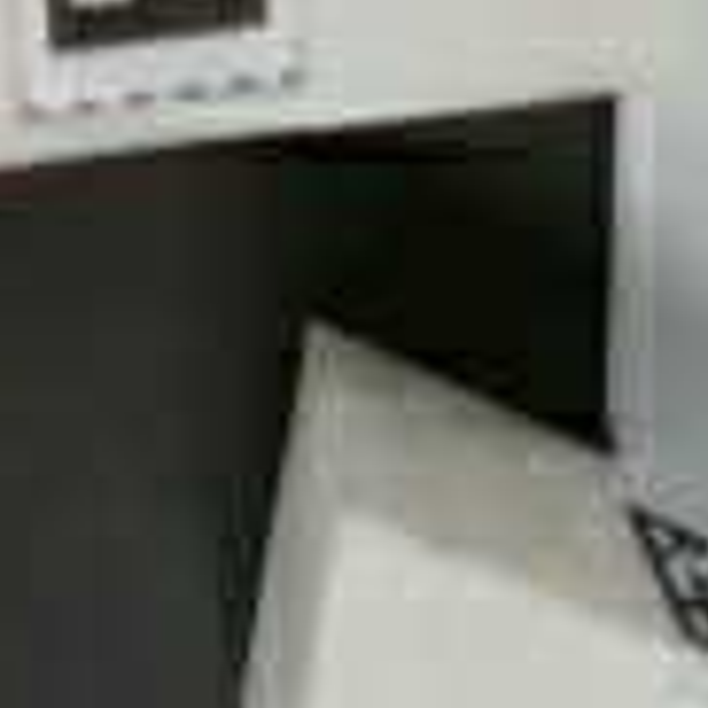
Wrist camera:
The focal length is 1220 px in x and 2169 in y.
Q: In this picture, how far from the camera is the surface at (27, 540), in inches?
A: 6.0
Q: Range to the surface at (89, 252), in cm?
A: 14.5
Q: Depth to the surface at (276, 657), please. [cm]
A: 14.2
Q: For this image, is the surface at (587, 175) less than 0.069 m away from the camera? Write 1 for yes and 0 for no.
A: 0
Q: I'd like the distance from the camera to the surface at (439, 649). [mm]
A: 126
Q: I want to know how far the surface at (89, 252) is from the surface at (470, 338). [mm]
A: 47
